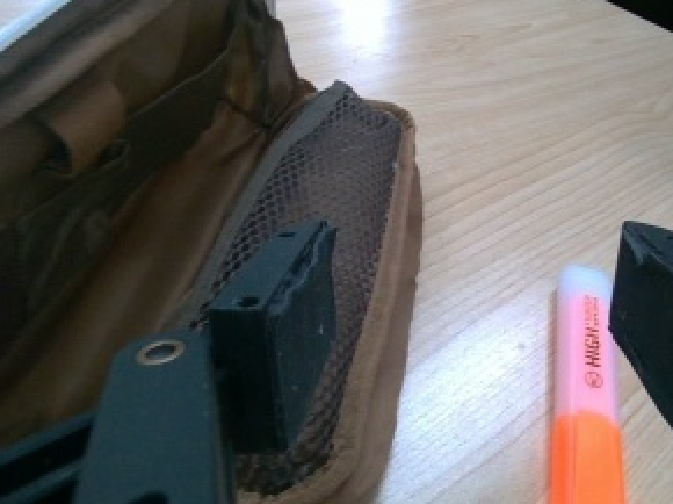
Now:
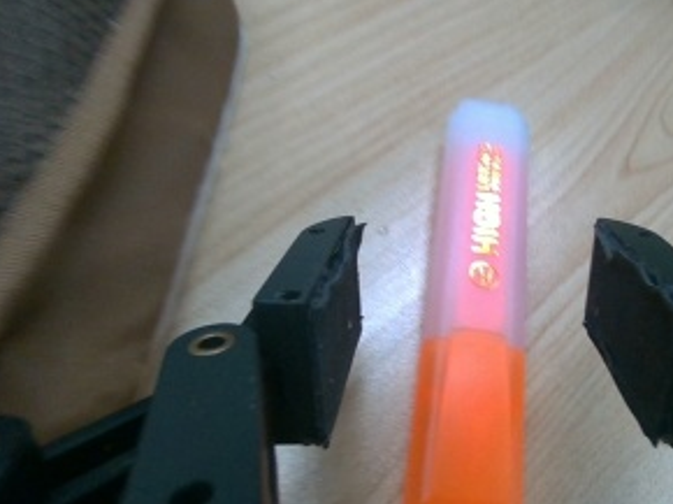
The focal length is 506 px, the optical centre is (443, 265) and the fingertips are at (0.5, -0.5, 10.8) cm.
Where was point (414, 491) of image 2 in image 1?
out of view
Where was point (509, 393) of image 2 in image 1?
[615, 451]
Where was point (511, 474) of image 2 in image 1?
[620, 501]
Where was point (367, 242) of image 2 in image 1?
[507, 354]
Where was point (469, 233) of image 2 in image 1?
[581, 352]
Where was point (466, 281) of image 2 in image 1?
[583, 382]
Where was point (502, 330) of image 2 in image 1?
[608, 414]
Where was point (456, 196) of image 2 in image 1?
[570, 327]
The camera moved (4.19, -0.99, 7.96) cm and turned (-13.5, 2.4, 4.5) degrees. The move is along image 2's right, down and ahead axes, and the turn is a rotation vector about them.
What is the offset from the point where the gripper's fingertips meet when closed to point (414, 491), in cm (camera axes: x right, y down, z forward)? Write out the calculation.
In image 1: out of view, so can't triangulate
Depth by eye ≈ 10.2 cm
Right of the camera = (x - centre x) * depth / focal length = (414 - 443) * 10.2 / 506 = -0.6 cm
Down from the camera = (y - centre y) * depth / focal length = (491 - 265) * 10.2 / 506 = 4.6 cm
Offset = (right, down, depth) - fingertips = (-0.6, 4.6, 10.2) - (0.5, -0.5, 10.8) = (-1.1, 5.1, -0.6) cm
Is that point where the fingertips would close? no
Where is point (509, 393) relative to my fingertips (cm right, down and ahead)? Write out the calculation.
In image 1: (615, 451)
Lens distortion: small
With the camera's turn undone = (615, 451) rotated by (13.5, -2.4, -4.5) degrees = (592, 311)
Disparity in x = 592 - 509 = 83 px
Pixels from centre = 592 - 443 = 149 px
Depth = (focal length * move right - pixels from centre * move ahead) / disparity = (506 * 4.19 - 149 * 7.96) / 83 = (2120.14 - 1186.04) / 83 = 934.1 / 83 = 11.3 cm
Right of the camera = (x - centre x) * depth / focal length = (509 - 443) * 11.3 / 506 = 1.5 cm
Down from the camera = (y - centre y) * depth / focal length = (393 - 265) * 11.3 / 506 = 2.9 cm
Offset = (right, down, depth) - fingertips = (1.5, 2.9, 11.3) - (0.5, -0.5, 10.8) = (1.0, 3.4, 0.5) cm
Is that point where the fingertips would close? no
